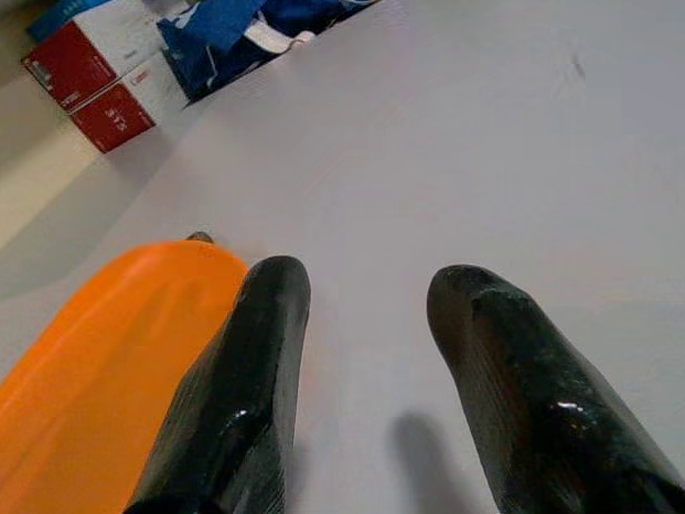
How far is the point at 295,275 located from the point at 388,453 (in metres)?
0.060

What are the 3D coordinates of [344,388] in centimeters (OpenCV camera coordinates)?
(0.1, 4.2, 14.2)

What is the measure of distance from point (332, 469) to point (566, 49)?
0.763ft

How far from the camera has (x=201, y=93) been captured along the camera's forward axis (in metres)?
0.881

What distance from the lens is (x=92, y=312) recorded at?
27.1cm

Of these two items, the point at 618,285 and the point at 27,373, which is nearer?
the point at 618,285

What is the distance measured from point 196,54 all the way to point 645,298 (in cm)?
87.3

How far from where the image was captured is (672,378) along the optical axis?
9.5 cm

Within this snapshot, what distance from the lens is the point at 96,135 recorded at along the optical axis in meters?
0.863

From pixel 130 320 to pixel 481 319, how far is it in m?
0.232

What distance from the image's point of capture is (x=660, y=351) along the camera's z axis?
102mm

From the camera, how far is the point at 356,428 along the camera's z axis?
0.426 feet

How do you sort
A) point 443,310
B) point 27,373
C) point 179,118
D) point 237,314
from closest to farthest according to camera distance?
1. point 237,314
2. point 443,310
3. point 27,373
4. point 179,118

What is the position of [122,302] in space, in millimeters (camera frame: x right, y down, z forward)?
(-132, 27, 266)

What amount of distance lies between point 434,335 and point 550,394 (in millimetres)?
50

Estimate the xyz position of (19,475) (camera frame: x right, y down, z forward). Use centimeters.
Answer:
(-15.1, 10.2, 20.8)

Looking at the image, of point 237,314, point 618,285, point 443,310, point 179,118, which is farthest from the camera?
point 179,118

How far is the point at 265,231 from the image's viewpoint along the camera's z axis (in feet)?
0.826

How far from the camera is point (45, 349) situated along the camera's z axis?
26.5cm

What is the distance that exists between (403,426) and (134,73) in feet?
2.874

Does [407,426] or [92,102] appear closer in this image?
[407,426]

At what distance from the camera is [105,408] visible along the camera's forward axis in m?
0.210

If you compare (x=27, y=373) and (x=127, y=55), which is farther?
(x=127, y=55)
